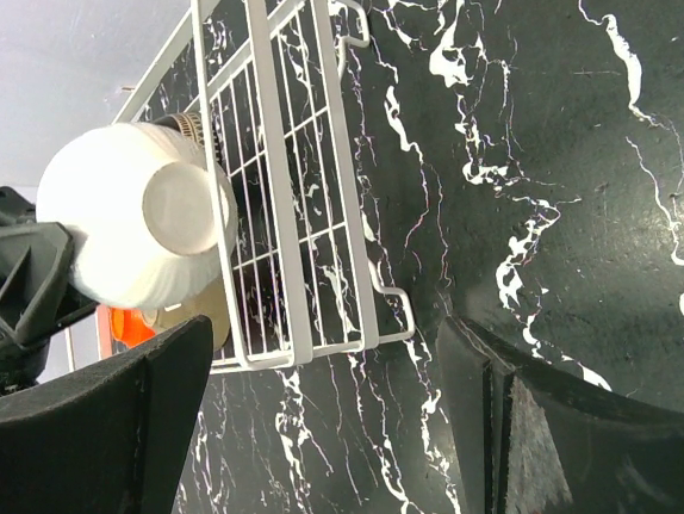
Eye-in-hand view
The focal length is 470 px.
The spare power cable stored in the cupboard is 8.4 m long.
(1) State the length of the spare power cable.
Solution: 8.4 m
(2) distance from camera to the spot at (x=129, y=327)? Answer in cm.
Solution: 49.9 centimeters.
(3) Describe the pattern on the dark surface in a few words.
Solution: white marble-like veins
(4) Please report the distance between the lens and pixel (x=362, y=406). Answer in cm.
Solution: 37.4 centimeters.
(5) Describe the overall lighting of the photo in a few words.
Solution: bright enough to see clearly
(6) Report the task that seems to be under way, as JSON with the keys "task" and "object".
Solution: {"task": "placing into or removing from a wire rack", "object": "white bowl"}
